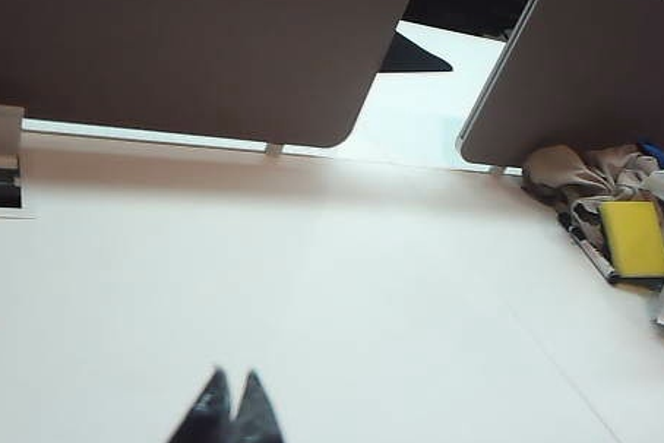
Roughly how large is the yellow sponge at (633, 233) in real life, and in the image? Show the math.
True span ≈ 10.3 cm
Edges: (625, 201), (644, 276)
Apparent span = sqrt((644 - 625)^2 + (276 - 201)^2) = 77 px
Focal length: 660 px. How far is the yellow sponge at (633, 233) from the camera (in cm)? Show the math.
Distance from the camera = focal length * true span / apparent span = 660 * 10.3 / 77 = 88.3 cm
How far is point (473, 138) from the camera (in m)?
1.005
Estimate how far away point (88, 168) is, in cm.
72.9
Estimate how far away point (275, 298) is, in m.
0.646
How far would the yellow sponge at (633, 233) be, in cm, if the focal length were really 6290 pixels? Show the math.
Distance from the camera = focal length * true span / apparent span = 6290 * 10.3 / 77 = 841.4 cm
